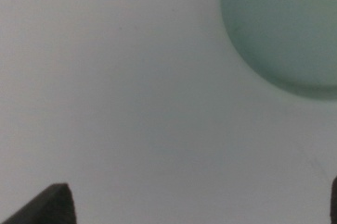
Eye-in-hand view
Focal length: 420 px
<question>If the gripper were to line up with the green bowl @ (x=320, y=13), would it shift left or right?</question>
<answer>right</answer>
